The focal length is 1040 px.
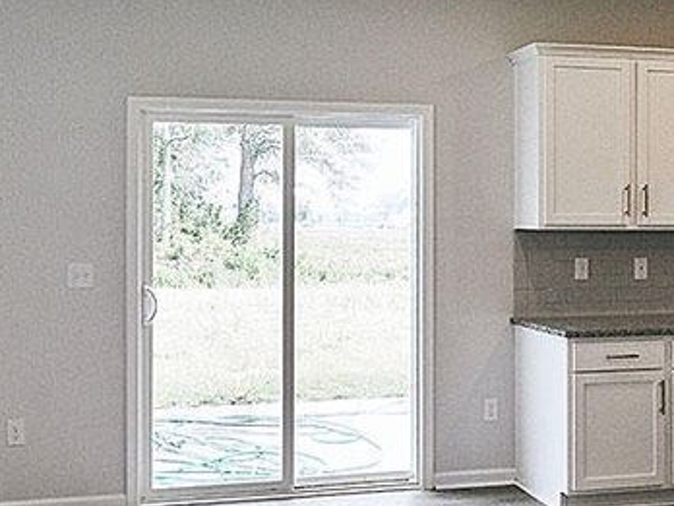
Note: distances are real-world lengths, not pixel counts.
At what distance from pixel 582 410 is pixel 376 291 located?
122 centimetres

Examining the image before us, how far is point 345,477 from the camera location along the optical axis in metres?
5.35

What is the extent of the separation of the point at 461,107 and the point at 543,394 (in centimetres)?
155

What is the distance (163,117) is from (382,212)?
48.1 inches

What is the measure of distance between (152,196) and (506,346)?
2.03 meters

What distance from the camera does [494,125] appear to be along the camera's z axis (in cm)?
554

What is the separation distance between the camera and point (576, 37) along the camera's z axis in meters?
5.67

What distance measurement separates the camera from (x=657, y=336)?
5090 mm

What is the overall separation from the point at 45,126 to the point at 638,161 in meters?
2.96

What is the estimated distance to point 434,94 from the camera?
5468 millimetres

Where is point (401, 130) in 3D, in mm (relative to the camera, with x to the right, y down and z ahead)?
(343, -633, 5493)

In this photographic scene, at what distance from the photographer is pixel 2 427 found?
488 centimetres

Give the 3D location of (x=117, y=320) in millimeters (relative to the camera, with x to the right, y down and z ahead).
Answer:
(-1068, 336, 5030)

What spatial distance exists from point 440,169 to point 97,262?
182 centimetres

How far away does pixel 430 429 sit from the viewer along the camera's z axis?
5402mm

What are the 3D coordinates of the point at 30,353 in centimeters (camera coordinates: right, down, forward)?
(-146, 49, 492)

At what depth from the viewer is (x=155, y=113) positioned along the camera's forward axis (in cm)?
511
